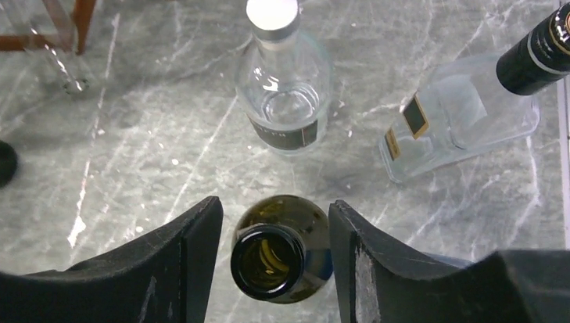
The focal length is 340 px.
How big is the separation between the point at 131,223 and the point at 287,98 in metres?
0.271

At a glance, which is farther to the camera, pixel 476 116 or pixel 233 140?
pixel 233 140

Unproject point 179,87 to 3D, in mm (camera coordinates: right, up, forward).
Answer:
(-142, 99, 459)

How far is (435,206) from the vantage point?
408 mm

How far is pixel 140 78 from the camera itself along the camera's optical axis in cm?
46.5

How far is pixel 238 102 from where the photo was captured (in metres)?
0.450

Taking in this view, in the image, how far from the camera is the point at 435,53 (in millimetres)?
447

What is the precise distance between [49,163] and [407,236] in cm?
47.0

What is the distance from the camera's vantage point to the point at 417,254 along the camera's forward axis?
8.5 centimetres

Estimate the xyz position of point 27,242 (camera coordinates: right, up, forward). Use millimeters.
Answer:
(-328, -103, 431)

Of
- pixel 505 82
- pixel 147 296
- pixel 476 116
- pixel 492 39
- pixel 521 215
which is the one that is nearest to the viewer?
pixel 147 296

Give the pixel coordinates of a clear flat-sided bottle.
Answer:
(458, 111)

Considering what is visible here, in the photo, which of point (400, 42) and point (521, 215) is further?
point (400, 42)

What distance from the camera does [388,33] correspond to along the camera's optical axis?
0.456 meters

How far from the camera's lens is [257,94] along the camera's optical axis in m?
0.303

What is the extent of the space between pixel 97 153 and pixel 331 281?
0.342 meters

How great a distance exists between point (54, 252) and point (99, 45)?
0.933ft

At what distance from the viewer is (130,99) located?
460mm
